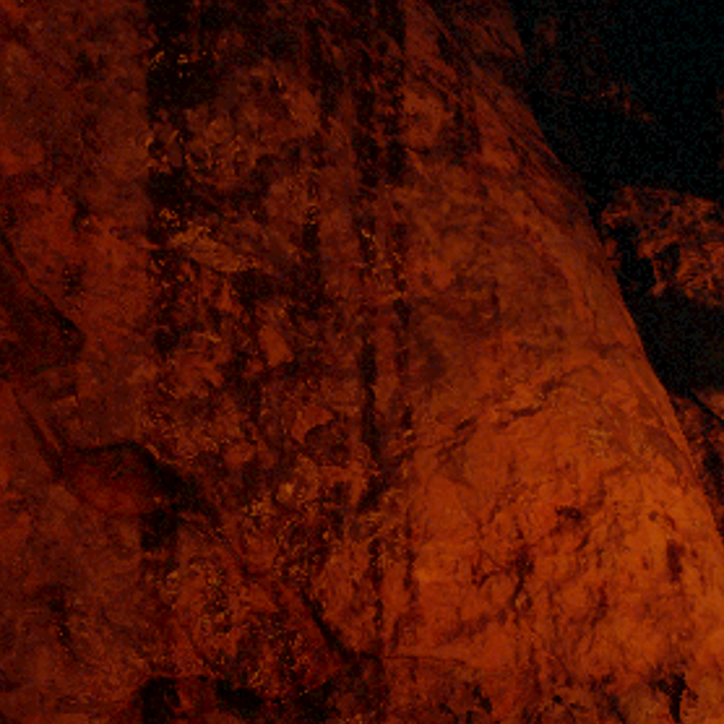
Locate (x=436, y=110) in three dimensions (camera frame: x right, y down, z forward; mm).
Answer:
(168, -658, 2567)

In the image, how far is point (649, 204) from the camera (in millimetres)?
3112

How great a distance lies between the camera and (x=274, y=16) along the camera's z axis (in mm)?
2293

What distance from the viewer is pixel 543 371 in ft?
7.59

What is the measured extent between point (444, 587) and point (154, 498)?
693mm

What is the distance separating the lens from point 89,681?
1500mm

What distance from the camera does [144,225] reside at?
1913mm

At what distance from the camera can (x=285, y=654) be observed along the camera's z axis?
1.71 meters

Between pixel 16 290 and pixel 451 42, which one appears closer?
pixel 16 290

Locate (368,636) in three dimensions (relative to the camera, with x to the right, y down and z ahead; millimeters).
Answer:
(16, 600, 1791)

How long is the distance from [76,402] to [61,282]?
0.27 meters

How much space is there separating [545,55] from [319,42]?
4.49 feet

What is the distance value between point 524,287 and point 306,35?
857 millimetres

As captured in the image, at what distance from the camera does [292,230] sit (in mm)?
2118

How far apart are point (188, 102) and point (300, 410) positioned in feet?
2.48

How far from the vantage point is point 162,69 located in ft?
6.66

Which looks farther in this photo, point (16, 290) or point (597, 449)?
point (597, 449)

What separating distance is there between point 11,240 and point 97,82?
1.48 ft

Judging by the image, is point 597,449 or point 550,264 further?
point 550,264

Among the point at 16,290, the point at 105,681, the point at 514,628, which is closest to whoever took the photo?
the point at 105,681

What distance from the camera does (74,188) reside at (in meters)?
1.85

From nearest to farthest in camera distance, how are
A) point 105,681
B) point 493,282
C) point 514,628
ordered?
point 105,681, point 514,628, point 493,282

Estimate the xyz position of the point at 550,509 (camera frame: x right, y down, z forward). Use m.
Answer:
(0.44, 0.37, 2.11)
